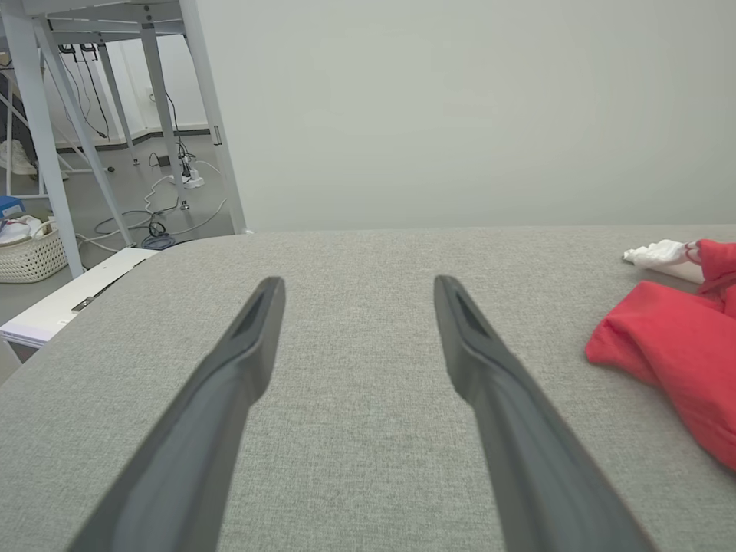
nearer to lens (the basket near column 14, row 245 / the spot at column 549, row 261) = spot at column 549, row 261
nearer to lens (the spot at column 155, row 33 / the spot at column 529, row 127) = spot at column 529, row 127
nearer to lens (the spot at column 632, row 55 / the spot at column 435, row 241) = spot at column 435, row 241
nearer to lens (the spot at column 52, row 370 / the spot at column 244, row 160) = spot at column 52, row 370
Euclidean the spot at column 529, row 127–the basket near column 14, row 245 (m) = 1.432
the spot at column 549, row 261 → the spot at column 244, row 160 length (m) = 0.559
